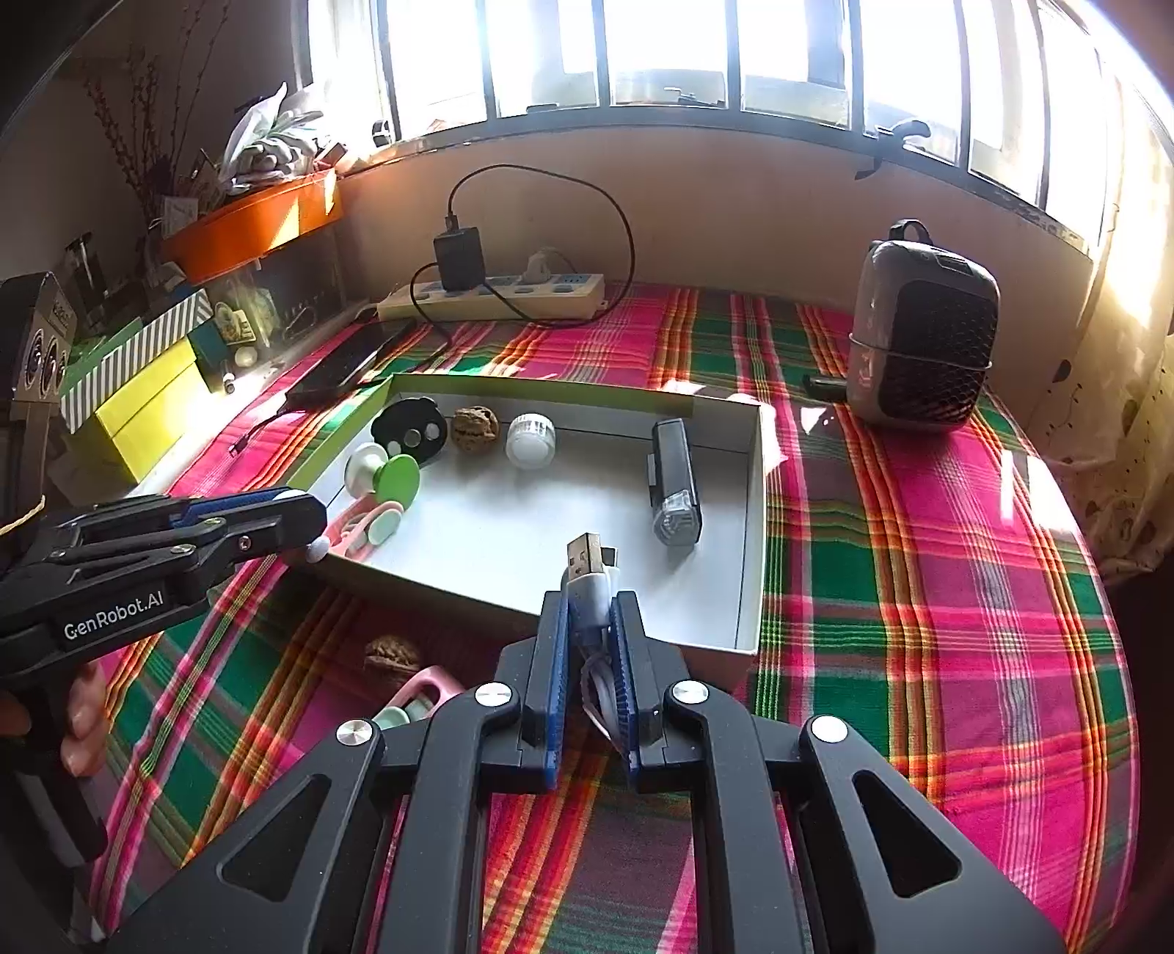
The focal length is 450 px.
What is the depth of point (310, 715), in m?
0.156
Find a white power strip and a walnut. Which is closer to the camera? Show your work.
White power strip: at (569, 296), depth ≈ 40.5 cm
Walnut: at (475, 428), depth ≈ 25.3 cm
Depths: 25.3 < 40.5
Answer: walnut
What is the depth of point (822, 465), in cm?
24.8
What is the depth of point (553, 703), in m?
0.077
